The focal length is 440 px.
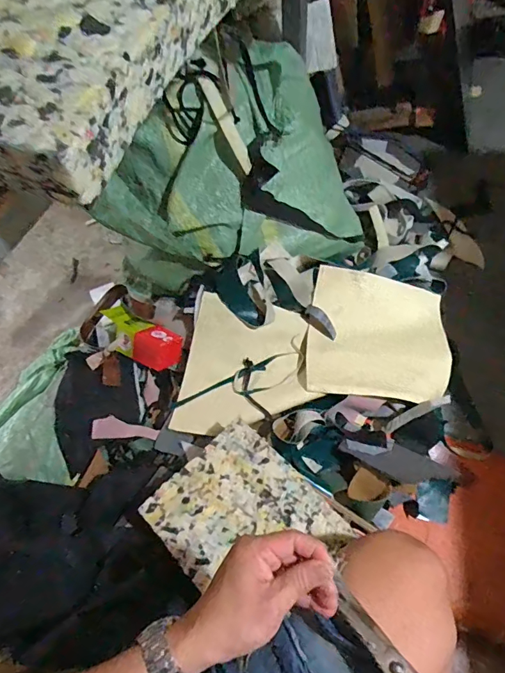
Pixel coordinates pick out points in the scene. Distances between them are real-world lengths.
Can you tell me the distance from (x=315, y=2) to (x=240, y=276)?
54.0 centimetres

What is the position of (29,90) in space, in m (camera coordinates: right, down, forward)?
(-0.148, -0.163, 0.297)

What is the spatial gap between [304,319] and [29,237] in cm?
69.3

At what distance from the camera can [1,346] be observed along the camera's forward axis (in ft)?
3.37

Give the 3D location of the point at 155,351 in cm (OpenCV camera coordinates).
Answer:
(-17.9, 2.9, 81.7)

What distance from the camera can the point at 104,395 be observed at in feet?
2.66

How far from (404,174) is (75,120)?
102.0cm

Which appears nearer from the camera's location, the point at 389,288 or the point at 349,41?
the point at 389,288

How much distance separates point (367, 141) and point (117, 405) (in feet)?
3.05

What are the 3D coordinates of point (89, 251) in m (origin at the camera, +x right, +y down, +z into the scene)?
(-0.398, -0.206, 1.087)

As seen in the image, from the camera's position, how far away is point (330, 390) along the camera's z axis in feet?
2.52

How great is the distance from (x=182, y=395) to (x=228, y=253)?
27.1cm

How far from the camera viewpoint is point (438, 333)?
0.85 metres

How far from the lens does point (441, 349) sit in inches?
32.75

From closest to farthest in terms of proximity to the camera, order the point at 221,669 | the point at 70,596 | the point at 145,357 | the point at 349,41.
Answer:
1. the point at 221,669
2. the point at 70,596
3. the point at 145,357
4. the point at 349,41

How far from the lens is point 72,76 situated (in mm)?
302

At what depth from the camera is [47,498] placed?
727 mm

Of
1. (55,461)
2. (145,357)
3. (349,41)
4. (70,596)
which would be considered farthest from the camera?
(349,41)

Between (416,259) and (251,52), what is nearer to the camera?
(251,52)

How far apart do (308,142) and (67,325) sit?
655mm

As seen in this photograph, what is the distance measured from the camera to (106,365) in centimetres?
83.4

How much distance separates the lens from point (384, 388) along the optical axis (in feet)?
2.47

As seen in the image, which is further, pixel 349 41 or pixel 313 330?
pixel 349 41
